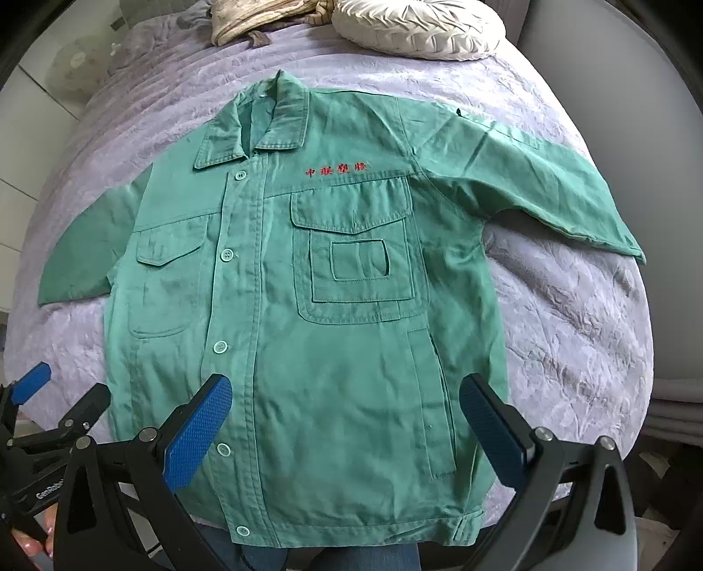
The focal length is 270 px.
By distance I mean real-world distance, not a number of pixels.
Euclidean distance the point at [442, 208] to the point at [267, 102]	30.1 cm
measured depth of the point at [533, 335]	23.6 cm
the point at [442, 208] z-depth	26.6 cm
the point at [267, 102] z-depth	31.5 cm
